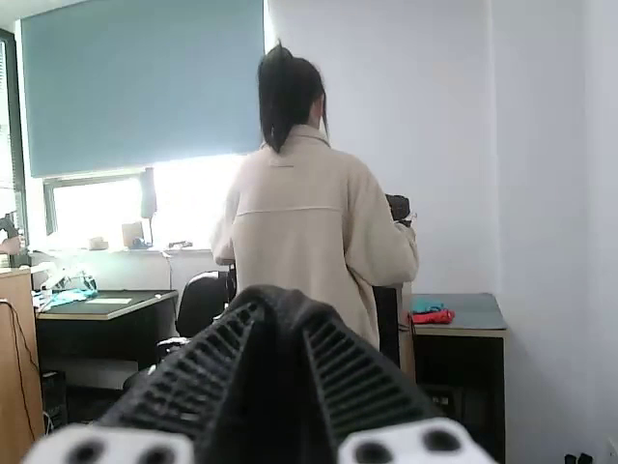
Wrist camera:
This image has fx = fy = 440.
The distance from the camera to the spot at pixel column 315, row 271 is 40.9 inches.
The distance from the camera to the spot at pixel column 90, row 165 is 108.7 inches.
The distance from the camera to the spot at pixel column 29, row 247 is 114.3 inches.
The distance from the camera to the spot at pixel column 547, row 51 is 64.3 inches.
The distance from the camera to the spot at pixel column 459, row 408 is 73.0 inches.
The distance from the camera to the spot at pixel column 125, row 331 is 92.4 inches.
